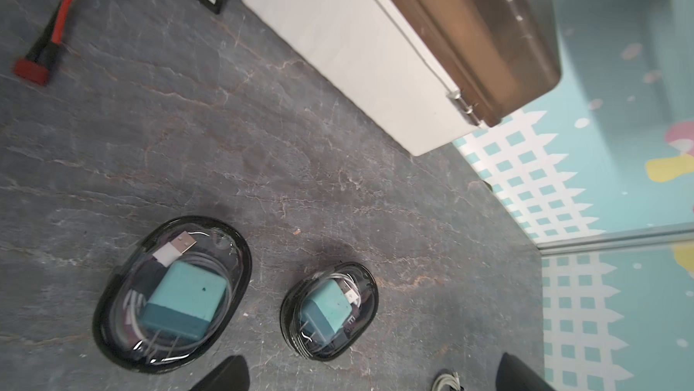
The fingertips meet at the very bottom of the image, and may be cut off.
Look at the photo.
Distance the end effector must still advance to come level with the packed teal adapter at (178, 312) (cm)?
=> 7 cm.
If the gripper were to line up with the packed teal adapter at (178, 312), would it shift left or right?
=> Left.
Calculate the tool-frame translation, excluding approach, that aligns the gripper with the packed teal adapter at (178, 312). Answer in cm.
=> Left 13 cm, down 5 cm.
